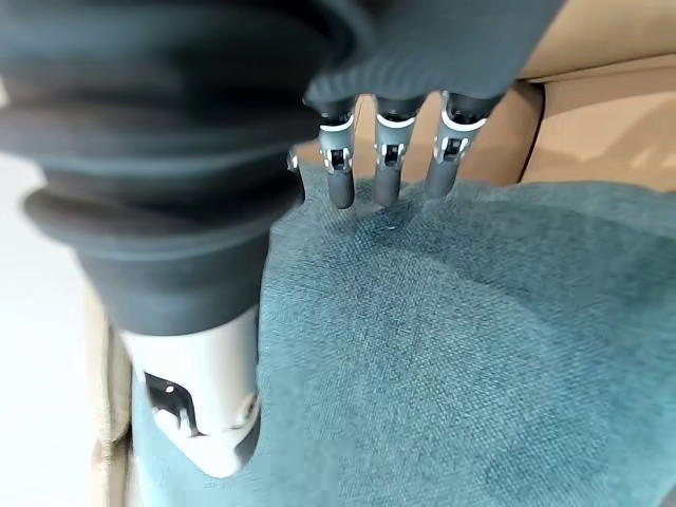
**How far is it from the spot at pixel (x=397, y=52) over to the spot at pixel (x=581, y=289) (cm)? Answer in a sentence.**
Going straight from the spot at pixel (x=397, y=52) to the spot at pixel (x=581, y=289) covers 13.5 cm.

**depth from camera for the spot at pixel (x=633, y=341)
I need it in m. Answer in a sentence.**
The distance from the camera to the spot at pixel (x=633, y=341) is 0.133 m.

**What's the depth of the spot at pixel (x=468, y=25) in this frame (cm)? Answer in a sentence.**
From where the picture was taken, the spot at pixel (x=468, y=25) is about 5.9 cm away.

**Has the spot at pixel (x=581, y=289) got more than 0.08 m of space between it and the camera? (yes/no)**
Yes.

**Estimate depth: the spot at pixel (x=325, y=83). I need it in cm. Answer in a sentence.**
Relative to the camera, the spot at pixel (x=325, y=83) sits at a depth of 7.2 cm.

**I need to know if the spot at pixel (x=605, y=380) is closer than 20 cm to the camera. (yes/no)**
Yes.

